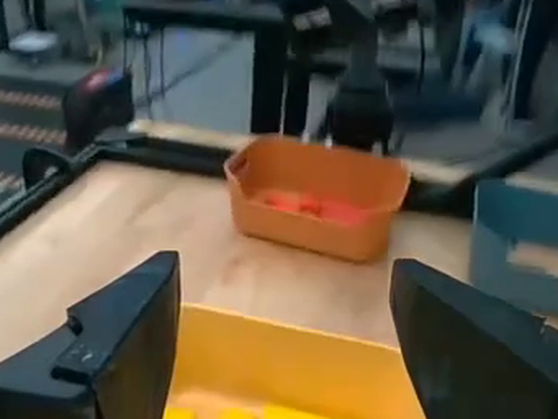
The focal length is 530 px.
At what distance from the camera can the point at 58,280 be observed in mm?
532

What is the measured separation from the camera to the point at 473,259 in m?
0.58

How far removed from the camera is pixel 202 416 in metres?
0.40

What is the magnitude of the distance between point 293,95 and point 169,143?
577 millimetres

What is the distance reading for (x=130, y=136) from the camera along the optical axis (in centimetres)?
82.2

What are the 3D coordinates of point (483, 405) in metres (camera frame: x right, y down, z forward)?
(0.029, 0.028, 0.078)

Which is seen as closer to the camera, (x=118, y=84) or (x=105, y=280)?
(x=105, y=280)

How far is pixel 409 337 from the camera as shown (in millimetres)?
100

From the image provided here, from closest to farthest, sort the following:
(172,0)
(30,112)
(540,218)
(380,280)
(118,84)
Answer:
1. (380,280)
2. (540,218)
3. (172,0)
4. (118,84)
5. (30,112)

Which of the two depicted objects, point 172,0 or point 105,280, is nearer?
point 105,280

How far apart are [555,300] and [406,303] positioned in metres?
0.52

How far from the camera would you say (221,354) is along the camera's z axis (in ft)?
1.32

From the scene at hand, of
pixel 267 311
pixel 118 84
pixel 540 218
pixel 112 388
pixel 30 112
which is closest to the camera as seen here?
pixel 112 388

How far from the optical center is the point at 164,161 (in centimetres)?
76.9

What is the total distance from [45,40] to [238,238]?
427.0 centimetres

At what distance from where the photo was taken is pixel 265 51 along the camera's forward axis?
124.5 cm

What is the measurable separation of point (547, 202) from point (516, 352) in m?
0.63

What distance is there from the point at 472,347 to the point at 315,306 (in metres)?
0.46

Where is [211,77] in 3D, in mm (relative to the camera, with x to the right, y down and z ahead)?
(-513, -997, 3965)

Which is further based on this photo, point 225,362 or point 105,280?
point 105,280

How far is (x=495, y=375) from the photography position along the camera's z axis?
0.246ft

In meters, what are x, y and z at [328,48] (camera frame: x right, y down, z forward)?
(0.043, -0.145, 0.477)

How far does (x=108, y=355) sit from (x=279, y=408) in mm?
363
